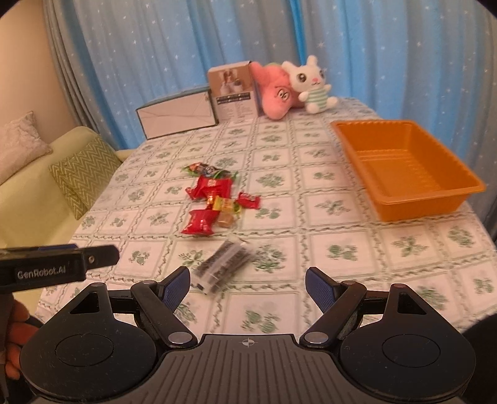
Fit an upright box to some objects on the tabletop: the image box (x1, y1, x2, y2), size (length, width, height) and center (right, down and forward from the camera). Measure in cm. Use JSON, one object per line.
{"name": "clear plastic snack packet", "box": [191, 235, 255, 294], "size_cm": [8.5, 4.9, 2.2], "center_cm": [-3.4, 7.9, 28.5]}

